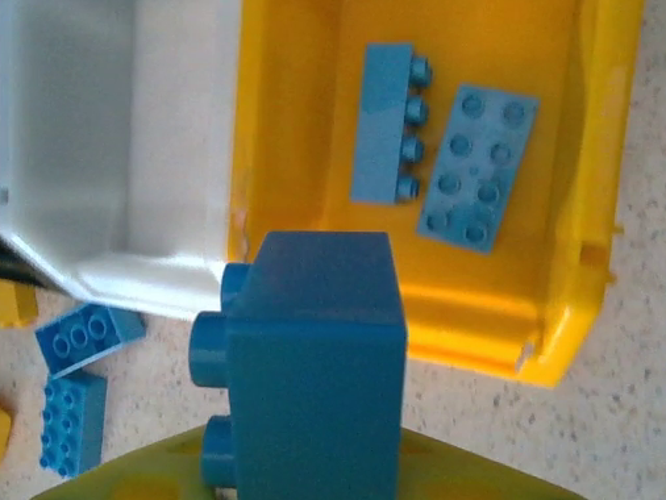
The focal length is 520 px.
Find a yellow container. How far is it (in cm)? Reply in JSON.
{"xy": [520, 15], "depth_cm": 21.0}
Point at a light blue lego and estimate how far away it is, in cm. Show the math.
Position in the image: (491, 124)
Edges: (452, 242), (501, 91)
Size in pixels = √((501 − 452)² + (242 − 91)²) = 159 px
Real size ≈ 6.2 cm
Depth = focal length × real size ÷ size in pixels = 520 × 6.2 ÷ 159 = 20.3 cm
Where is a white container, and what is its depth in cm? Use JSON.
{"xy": [119, 28], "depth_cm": 27.1}
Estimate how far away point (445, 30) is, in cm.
22.2
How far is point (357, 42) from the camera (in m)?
0.236
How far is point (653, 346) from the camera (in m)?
0.208
